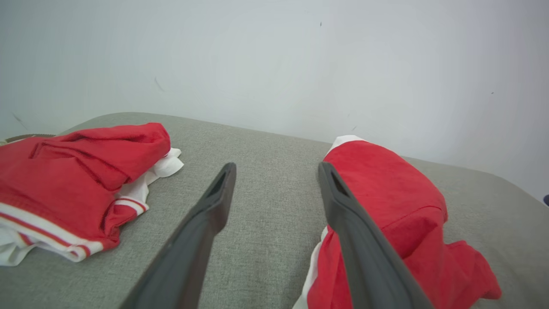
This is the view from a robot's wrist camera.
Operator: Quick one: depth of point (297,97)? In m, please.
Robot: It's about 0.572 meters away.
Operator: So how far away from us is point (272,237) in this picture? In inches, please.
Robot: About 8.2 inches.
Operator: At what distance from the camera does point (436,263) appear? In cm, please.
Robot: Its depth is about 14.6 centimeters.
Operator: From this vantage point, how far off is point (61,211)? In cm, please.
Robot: Somewhere near 15.9 centimeters.
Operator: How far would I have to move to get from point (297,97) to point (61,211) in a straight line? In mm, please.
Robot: Looks like 510 millimeters.
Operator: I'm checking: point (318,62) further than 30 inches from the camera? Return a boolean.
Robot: false
